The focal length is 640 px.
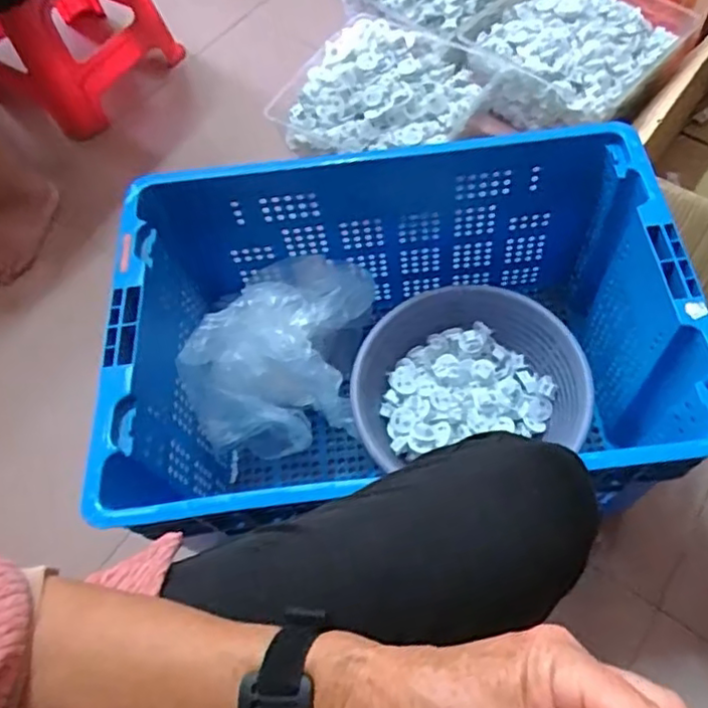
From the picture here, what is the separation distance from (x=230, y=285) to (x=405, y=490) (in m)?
0.543

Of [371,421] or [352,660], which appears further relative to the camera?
[371,421]

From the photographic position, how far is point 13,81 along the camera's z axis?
1307mm

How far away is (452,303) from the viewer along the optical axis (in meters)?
0.853

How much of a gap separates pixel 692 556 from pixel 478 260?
486mm

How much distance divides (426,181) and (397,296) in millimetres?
239

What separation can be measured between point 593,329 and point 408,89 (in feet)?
1.636

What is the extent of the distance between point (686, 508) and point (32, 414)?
105.9 cm

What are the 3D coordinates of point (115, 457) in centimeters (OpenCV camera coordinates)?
(-21.3, 9.2, 59.5)

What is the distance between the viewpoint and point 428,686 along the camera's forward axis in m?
0.259

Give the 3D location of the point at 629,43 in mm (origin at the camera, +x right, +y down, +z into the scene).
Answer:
(456, -514, 1000)

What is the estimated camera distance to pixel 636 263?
2.209 ft

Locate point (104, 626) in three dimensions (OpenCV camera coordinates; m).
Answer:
(-0.122, 0.134, 0.330)

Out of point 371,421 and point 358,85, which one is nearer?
point 371,421

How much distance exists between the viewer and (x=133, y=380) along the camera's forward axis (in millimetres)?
636

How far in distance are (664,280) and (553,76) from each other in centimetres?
53.8

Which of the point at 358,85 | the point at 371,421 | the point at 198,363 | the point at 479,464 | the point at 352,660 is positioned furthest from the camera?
the point at 358,85

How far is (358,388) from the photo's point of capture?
0.826 metres

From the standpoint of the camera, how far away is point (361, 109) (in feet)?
3.295

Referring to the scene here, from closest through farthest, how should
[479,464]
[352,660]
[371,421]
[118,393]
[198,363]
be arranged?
1. [352,660]
2. [479,464]
3. [118,393]
4. [198,363]
5. [371,421]

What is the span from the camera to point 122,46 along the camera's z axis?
116.8cm

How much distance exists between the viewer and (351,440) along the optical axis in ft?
2.942

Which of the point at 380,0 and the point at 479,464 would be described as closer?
the point at 479,464
